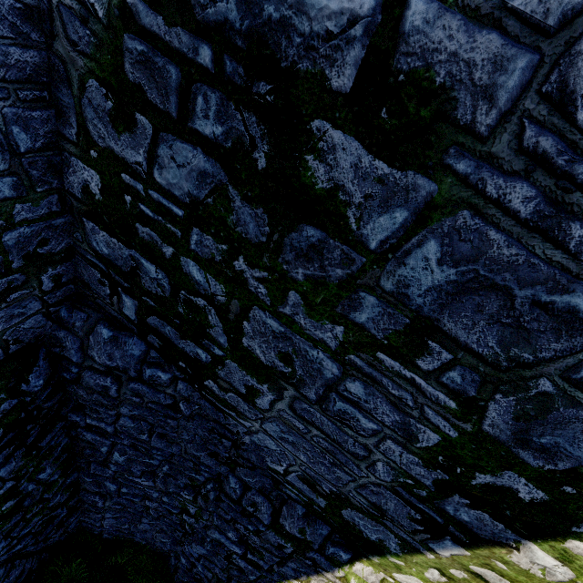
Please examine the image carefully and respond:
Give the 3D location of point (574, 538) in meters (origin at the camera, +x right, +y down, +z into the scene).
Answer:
(2.47, 2.16, 2.54)

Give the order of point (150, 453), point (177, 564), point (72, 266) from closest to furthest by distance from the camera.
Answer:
1. point (72, 266)
2. point (150, 453)
3. point (177, 564)

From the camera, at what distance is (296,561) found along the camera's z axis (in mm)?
5145

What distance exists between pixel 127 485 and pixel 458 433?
6545mm

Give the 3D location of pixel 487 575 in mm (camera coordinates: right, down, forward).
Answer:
(2295, 3318, 3408)

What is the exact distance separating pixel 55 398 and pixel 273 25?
5.69 m

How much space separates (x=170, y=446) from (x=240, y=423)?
1.84m

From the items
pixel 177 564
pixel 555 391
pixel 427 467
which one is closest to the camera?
pixel 555 391

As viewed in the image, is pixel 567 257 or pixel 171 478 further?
pixel 171 478

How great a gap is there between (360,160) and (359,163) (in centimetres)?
2

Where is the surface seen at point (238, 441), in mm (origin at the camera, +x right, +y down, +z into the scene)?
(-838, 2355, 4582)

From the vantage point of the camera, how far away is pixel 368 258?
6.81ft

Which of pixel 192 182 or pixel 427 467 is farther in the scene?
pixel 427 467

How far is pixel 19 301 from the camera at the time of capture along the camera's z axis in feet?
11.9

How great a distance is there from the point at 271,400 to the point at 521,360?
2.55 metres

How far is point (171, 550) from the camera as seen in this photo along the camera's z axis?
7242 millimetres

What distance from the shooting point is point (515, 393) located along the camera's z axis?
2.10 metres

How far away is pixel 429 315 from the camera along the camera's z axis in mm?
2090

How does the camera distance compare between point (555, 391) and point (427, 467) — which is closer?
point (555, 391)

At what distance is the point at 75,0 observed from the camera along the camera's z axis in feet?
6.79

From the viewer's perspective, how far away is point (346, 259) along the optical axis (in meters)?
2.15

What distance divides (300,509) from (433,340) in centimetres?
419

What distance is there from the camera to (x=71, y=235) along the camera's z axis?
3.68 metres
